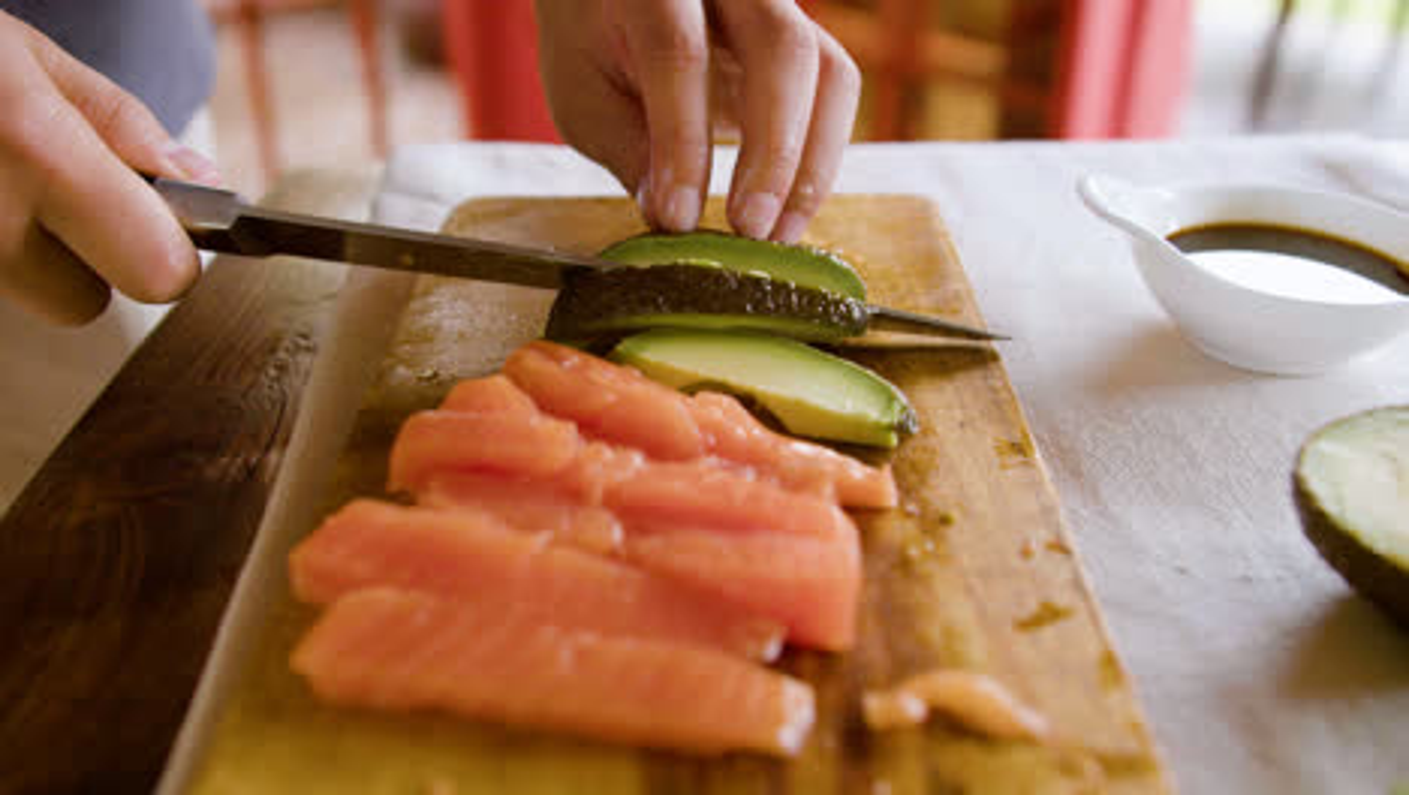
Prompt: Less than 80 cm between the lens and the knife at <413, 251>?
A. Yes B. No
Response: A

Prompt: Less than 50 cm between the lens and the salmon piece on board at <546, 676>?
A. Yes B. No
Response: A

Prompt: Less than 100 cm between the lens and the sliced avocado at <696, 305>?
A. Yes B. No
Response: A

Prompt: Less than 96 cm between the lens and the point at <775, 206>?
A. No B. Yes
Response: B

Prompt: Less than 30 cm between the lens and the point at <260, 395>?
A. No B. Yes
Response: A

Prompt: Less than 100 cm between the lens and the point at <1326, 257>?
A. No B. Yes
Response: B

